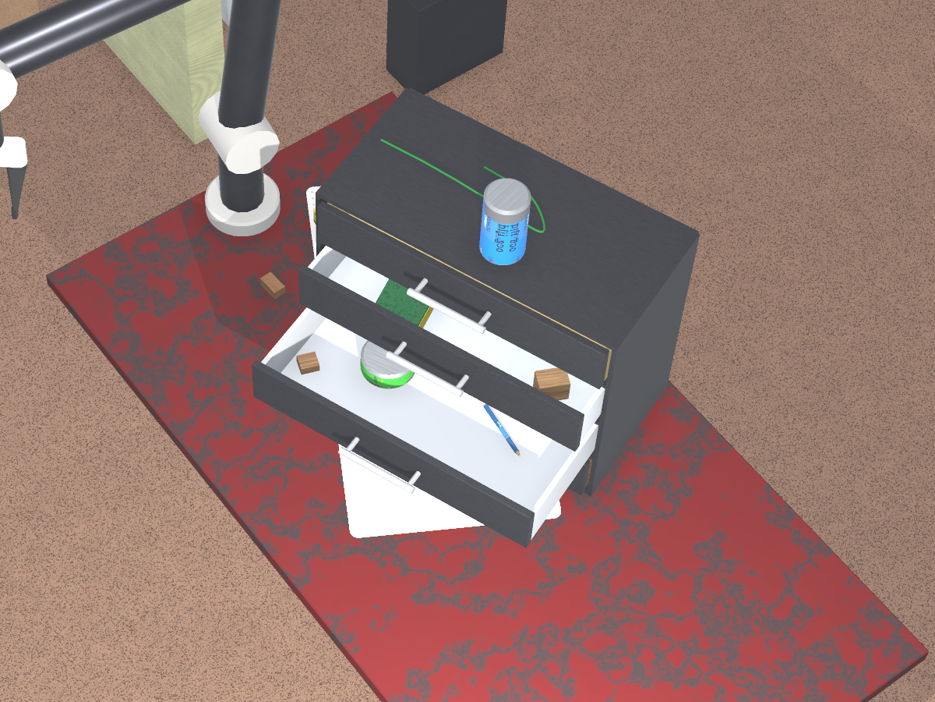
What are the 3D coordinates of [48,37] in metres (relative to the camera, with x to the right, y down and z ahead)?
(-0.590, -0.441, 3.086)

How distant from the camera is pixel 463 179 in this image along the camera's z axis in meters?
3.203

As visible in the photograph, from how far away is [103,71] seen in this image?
5064 mm

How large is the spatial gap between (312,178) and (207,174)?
125.0cm

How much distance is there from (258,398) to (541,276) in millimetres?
499

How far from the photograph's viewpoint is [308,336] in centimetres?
337.0

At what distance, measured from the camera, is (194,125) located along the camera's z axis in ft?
16.057

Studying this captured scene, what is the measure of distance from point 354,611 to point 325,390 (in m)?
0.340

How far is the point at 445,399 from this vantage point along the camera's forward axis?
130.77 inches

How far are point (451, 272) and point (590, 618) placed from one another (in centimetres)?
56.0

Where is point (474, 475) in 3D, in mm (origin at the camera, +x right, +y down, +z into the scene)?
(11, 184, 3246)

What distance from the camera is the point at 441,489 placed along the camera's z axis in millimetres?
3194

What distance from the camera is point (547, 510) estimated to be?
125.77 inches

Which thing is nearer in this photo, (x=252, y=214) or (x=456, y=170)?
(x=456, y=170)

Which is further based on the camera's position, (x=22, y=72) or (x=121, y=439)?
(x=121, y=439)

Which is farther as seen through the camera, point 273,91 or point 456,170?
point 273,91

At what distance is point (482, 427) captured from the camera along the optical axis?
10.812 ft

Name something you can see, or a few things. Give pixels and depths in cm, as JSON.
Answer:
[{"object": "pencil", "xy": [500, 428], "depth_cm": 328.8}]
